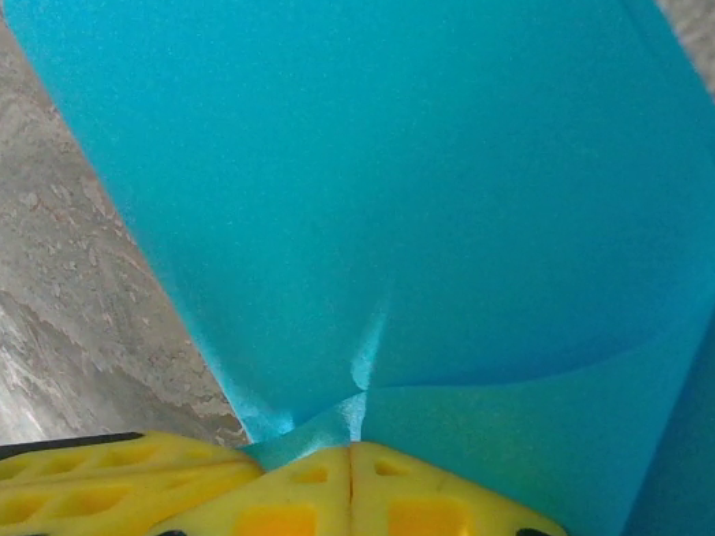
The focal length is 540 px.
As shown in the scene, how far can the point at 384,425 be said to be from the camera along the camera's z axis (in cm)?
8.5

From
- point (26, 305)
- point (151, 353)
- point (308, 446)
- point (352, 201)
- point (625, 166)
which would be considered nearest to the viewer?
point (625, 166)

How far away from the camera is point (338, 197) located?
0.242 ft

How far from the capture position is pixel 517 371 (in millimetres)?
65

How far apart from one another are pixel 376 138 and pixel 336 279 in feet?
0.076

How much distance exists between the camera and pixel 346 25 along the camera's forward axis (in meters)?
0.063

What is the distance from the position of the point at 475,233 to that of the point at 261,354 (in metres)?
0.055

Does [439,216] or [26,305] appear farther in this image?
[26,305]

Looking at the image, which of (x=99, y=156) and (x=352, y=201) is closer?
(x=352, y=201)

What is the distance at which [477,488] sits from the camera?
74 millimetres

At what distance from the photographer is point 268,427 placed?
11.0 cm

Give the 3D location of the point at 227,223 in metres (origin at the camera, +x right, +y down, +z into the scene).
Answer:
(-0.023, -0.008, 0.093)

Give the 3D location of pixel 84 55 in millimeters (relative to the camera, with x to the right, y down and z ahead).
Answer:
(-55, -42, 105)

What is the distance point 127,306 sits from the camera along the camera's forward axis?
0.441 ft

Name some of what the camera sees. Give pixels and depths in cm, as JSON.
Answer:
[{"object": "sheet", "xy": [386, 146], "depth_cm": 6.6}]

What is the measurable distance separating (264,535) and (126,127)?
0.078 m

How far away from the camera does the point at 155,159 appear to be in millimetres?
101
